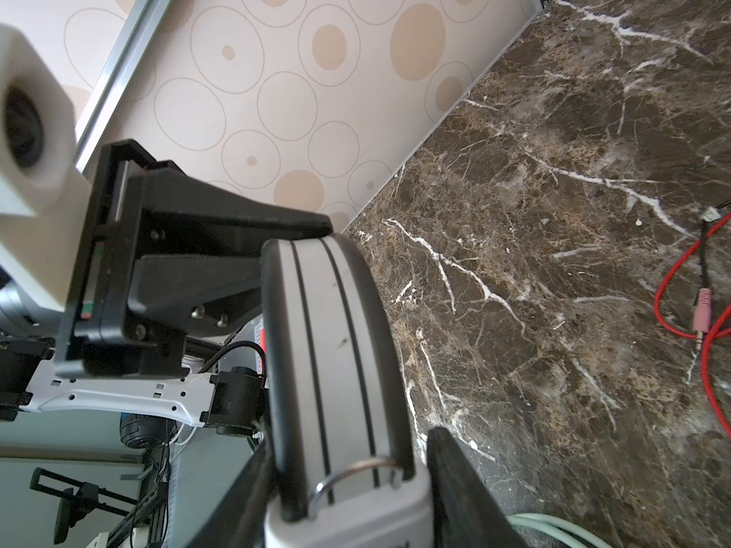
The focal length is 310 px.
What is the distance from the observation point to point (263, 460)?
7.6 cm

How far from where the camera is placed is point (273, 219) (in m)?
0.144

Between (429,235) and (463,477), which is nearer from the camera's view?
(463,477)

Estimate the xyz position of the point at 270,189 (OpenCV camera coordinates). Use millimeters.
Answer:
(-192, -160, 610)

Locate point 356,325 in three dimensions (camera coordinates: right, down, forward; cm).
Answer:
(-0.2, 1.3, 8.2)

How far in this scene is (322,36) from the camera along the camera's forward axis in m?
0.486

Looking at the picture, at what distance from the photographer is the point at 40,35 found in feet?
1.267

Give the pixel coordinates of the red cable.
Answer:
(657, 303)

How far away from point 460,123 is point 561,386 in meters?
0.414

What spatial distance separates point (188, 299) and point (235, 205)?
0.145 ft

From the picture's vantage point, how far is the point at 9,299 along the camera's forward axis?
15.3 cm

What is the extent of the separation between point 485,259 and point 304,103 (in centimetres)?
39.6

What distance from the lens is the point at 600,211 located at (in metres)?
0.332

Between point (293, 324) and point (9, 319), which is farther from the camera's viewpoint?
point (9, 319)

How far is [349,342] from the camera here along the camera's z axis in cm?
8.0

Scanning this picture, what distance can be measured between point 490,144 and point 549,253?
20.1cm

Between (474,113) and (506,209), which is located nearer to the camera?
(506,209)

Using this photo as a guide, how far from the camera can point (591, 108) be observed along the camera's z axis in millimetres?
382
